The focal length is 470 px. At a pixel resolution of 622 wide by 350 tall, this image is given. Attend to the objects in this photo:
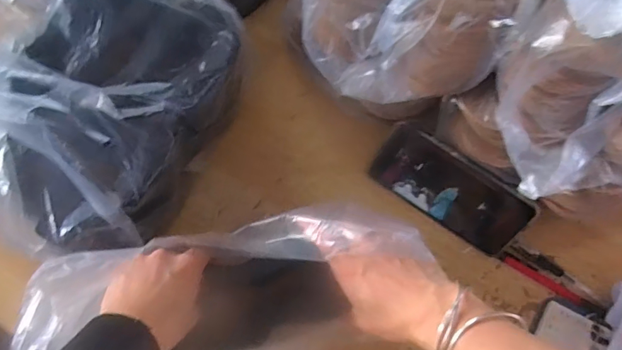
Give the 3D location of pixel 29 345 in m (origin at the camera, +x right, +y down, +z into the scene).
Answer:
(-0.178, 0.108, 0.293)

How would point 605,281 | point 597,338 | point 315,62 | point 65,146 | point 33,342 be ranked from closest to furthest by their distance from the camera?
point 33,342
point 65,146
point 315,62
point 597,338
point 605,281

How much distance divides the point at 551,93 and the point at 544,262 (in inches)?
9.00

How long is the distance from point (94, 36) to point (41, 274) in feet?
0.66

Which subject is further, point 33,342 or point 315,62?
point 315,62

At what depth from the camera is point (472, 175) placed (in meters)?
0.47

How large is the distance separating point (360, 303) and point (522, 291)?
243 mm

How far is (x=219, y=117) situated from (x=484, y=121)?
0.835 ft

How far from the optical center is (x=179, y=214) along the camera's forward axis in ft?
1.67

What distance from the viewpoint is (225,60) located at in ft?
1.40

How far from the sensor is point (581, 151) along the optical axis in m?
0.38

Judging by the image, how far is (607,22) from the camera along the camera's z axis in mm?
279

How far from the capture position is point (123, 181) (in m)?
0.39

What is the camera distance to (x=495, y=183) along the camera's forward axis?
1.510 ft

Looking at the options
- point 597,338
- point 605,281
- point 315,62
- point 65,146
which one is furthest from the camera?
point 605,281

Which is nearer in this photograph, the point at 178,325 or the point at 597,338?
the point at 178,325

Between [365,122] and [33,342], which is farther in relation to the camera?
[365,122]

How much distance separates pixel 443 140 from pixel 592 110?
13.9cm

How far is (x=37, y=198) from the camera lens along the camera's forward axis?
0.38m

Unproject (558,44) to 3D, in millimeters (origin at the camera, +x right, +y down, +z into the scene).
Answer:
(163, -86, 312)

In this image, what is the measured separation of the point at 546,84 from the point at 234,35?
0.27 meters

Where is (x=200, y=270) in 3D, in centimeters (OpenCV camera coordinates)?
(-9.1, 7.8, 38.2)

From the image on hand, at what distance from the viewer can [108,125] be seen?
0.37 metres
